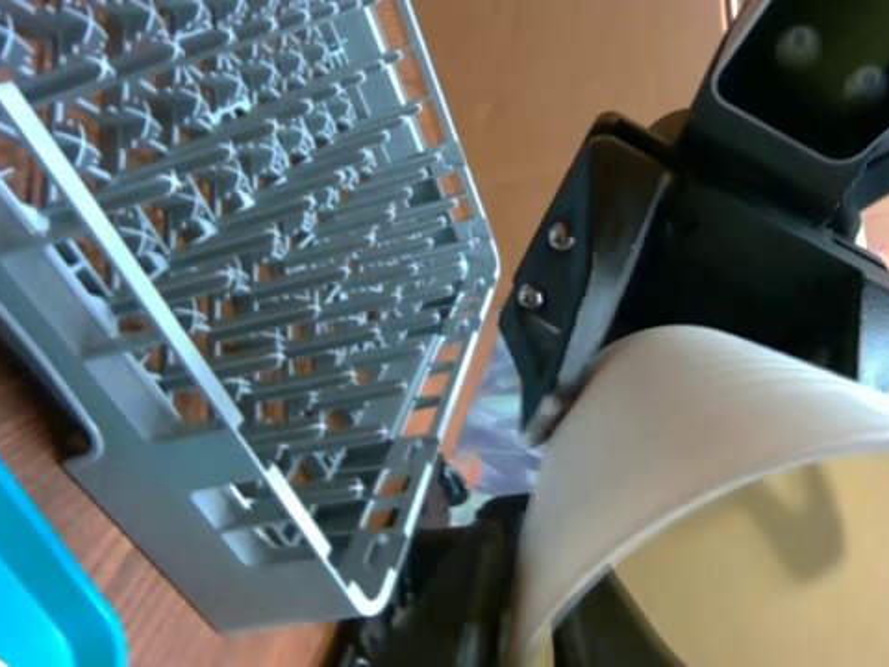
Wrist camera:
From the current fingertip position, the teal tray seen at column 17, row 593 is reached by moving 227 millimeters left, 148 millimeters down and 116 millimeters forward.
